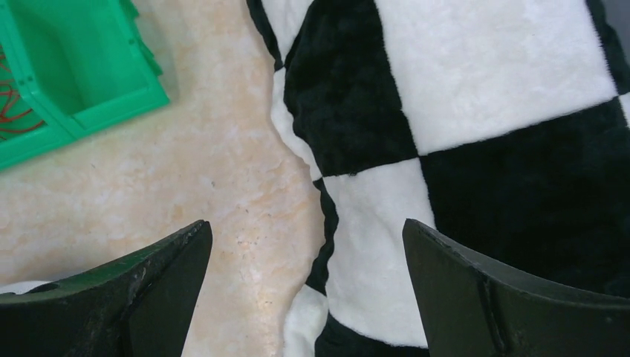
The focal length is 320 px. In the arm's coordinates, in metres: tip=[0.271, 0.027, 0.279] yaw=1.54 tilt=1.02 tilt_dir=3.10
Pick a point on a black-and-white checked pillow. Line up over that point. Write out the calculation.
Black-and-white checked pillow: pixel (475, 90)
Going straight down, the gripper lands at: (305, 229)
Error right in the image ≈ 0.122 m
Error up in the image ≈ 0.099 m
Image right, in the arm's axes = (cos(yaw), sin(yaw)) = (cos(1.54), sin(1.54)) = (0.031, 1.000)
Image up, in the arm's axes = (-sin(yaw), cos(yaw)) = (-1.000, 0.031)
Move = error right × image right + error up × image up = 0.122 × (0.031, 1.000) + 0.099 × (-1.000, 0.031) = (-0.095, 0.125) m
Target = tip + move = (0.271, 0.027) + (-0.095, 0.125) = (0.176, 0.152) m
Length of the move = √((-0.095)² + 0.125²) = 0.157 m
Lined up already (within 0.02 m)? 0.157 ≥ 0.02, so no
